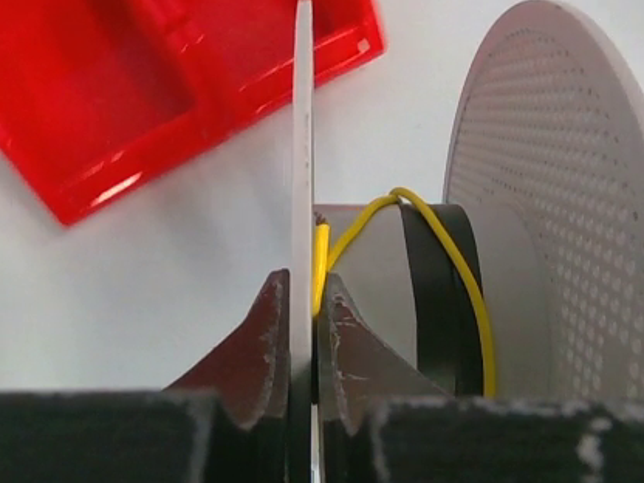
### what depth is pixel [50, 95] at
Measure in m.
About 0.418 m.

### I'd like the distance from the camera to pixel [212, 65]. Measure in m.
About 0.361 m.

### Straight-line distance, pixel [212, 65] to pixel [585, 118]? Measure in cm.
About 27.1 cm.

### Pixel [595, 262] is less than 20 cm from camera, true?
Yep.

